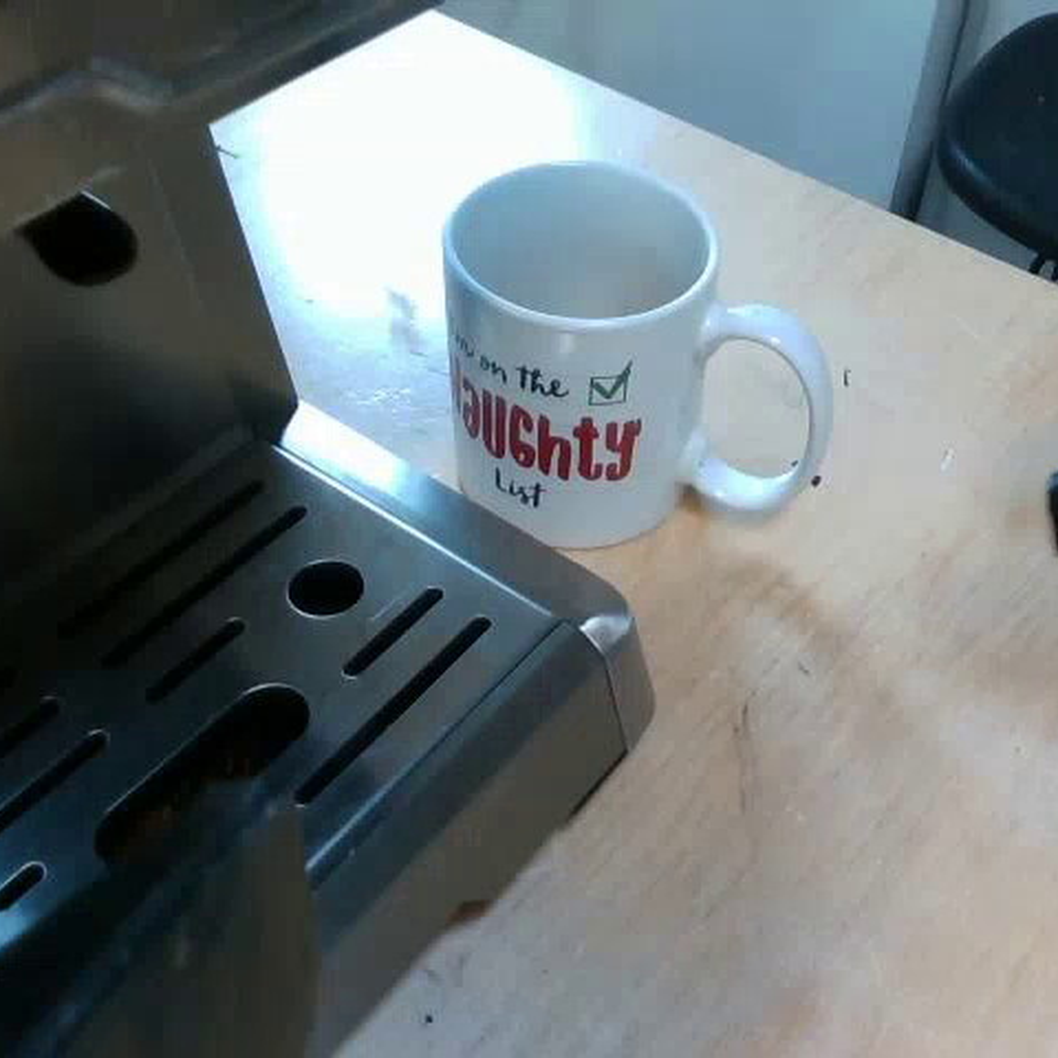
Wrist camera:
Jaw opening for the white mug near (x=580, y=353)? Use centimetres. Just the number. 10.8
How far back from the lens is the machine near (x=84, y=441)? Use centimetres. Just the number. 32.8
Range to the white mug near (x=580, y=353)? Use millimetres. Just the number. 369
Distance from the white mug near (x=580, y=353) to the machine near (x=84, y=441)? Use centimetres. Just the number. 12.8
